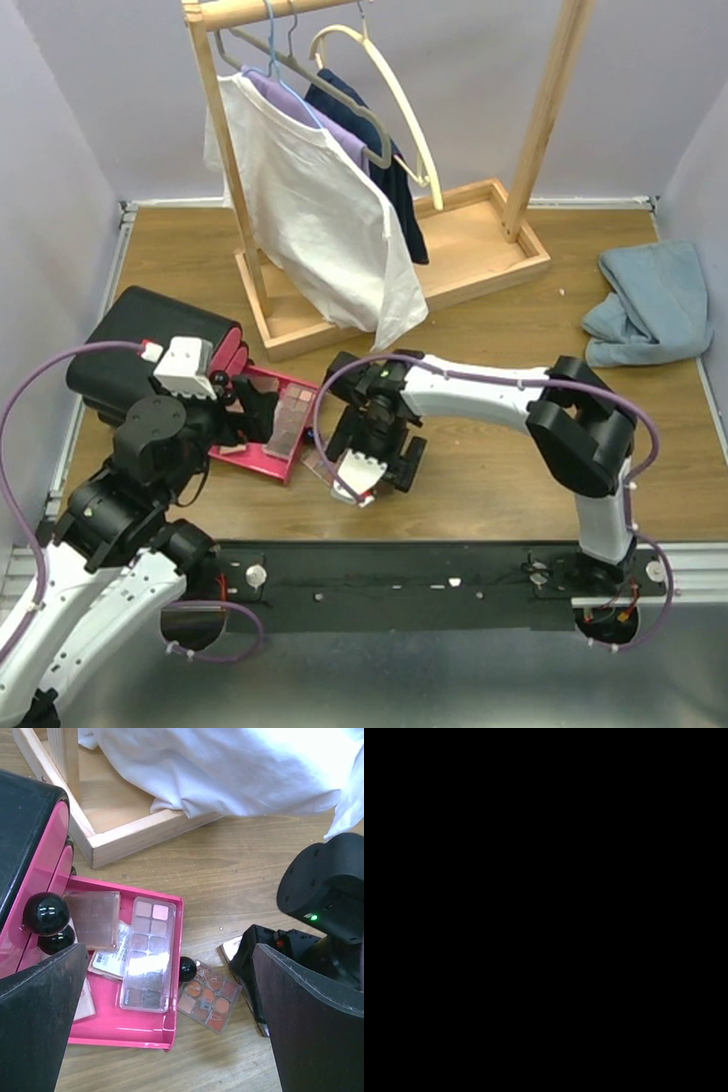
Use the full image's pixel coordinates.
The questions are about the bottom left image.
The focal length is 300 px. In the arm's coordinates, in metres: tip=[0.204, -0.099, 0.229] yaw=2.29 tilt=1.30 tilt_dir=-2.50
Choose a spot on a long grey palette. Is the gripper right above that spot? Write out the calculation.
Long grey palette: at (146, 956)
Going straight down, the gripper lands at: (129, 999)
Offset right in the image ≈ 0.017 m
Offset up in the image ≈ 0.048 m
Image right, in the arm's axes = (cos(yaw), sin(yaw)) = (cos(2.29), sin(2.29)) = (-0.659, 0.752)
Image up, in the arm's axes = (-sin(yaw), cos(yaw)) = (-0.752, -0.659)
Move = offset right * image right + offset up * image up = 0.017 * (-0.659, 0.752) + 0.048 * (-0.752, -0.659) = (-0.047, -0.019) m
Goal = tip + move = (0.204, -0.099) + (-0.047, -0.019) = (0.157, -0.118) m
Length of the move = sqrt((-0.047)^2 + (-0.019)^2) = 0.051 m
Lined up (within 0.02 m)? 0.051 >= 0.02, so no
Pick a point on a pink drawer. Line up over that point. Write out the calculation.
Pink drawer: at (159, 1032)
Going straight down, the gripper lands at: (129, 999)
Offset right in the image ≈ 0.037 m
Offset up in the image ≈ -0.032 m
Image right, in the arm's axes = (cos(yaw), sin(yaw)) = (cos(2.29), sin(2.29)) = (-0.659, 0.752)
Image up, in the arm's axes = (-sin(yaw), cos(yaw)) = (-0.752, -0.659)
Move = offset right * image right + offset up * image up = 0.037 * (-0.659, 0.752) + (-0.032) * (-0.752, -0.659) = (0.000, 0.049) m
Goal = tip + move = (0.204, -0.099) + (0.000, 0.049) = (0.204, -0.050) m
Length of the move = sqrt(0.000^2 + 0.049^2) = 0.049 m
Lined up to begin with (within 0.02 m)? 0.049 >= 0.02, so no
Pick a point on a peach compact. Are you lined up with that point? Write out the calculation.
Peach compact: at (93, 918)
Going straight down, the gripper lands at: (129, 999)
Offset right in the image ≈ -0.046 m
Offset up in the image ≈ 0.086 m
Image right, in the arm's axes = (cos(yaw), sin(yaw)) = (cos(2.29), sin(2.29)) = (-0.659, 0.752)
Image up, in the arm's axes = (-sin(yaw), cos(yaw)) = (-0.752, -0.659)
Move = offset right * image right + offset up * image up = -0.046 * (-0.659, 0.752) + 0.086 * (-0.752, -0.659) = (-0.034, -0.091) m
Goal = tip + move = (0.204, -0.099) + (-0.034, -0.091) = (0.170, -0.190) m
Length of the move = sqrt((-0.034)^2 + (-0.091)^2) = 0.097 m
Lined up (within 0.02 m)? 0.097 >= 0.02, so no
